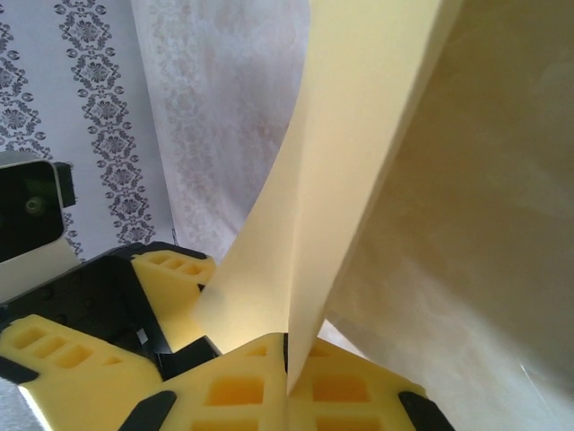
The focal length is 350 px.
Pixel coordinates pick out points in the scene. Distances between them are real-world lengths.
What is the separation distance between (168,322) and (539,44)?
187 mm

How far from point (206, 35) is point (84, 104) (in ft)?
1.473

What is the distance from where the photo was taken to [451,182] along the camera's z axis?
3.52 inches

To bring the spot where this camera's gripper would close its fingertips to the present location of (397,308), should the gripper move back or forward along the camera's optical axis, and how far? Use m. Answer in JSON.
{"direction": "forward", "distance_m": 0.028}

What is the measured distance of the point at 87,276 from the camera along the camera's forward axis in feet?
0.596

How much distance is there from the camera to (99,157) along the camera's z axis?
2.030ft

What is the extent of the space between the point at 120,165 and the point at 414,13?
655 mm

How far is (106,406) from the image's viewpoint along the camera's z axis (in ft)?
0.383

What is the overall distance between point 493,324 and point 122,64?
25.93 inches

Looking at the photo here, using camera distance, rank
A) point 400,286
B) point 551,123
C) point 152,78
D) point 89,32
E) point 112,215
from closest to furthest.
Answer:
point 551,123
point 400,286
point 152,78
point 89,32
point 112,215

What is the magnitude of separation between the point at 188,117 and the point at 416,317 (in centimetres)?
30.4

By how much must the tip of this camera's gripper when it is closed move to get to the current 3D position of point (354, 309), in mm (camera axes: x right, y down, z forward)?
(27, 2, 54)

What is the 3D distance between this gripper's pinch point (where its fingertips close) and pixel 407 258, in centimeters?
4.7

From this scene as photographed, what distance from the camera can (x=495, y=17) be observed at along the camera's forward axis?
0.232 feet

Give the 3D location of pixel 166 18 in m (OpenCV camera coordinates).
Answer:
(-0.116, -0.193, 0.335)

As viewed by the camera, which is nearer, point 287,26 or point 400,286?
point 400,286

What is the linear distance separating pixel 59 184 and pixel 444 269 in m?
0.175

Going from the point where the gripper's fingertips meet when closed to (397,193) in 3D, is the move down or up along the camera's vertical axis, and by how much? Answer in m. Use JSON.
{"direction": "up", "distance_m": 0.043}

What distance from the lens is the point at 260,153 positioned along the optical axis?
0.200m

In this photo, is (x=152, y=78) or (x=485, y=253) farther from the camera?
(x=152, y=78)

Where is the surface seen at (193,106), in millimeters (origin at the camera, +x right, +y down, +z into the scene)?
(-85, -102, 318)

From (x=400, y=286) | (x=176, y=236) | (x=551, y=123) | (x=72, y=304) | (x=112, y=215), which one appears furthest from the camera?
(x=176, y=236)

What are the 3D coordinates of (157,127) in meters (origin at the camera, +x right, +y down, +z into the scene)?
(-0.214, -0.152, 0.578)

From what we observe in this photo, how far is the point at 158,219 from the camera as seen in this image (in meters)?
0.704

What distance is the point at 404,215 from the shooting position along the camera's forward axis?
0.108 m

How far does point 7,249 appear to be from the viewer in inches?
6.09

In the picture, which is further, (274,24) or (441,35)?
(274,24)
